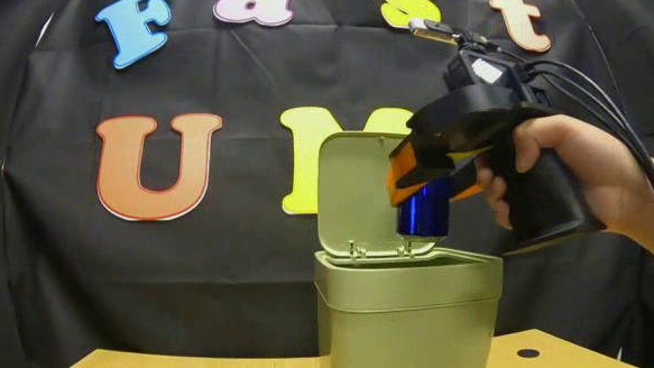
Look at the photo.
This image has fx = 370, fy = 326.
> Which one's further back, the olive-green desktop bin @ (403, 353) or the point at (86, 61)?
point at (86, 61)
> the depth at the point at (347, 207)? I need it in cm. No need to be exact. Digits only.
48
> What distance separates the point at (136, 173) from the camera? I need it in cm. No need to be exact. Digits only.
70
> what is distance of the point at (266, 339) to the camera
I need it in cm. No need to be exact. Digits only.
68
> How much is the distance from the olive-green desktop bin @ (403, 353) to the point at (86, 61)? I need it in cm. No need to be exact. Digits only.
98
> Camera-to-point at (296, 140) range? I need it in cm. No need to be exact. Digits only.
81
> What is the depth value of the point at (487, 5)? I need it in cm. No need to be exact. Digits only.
97
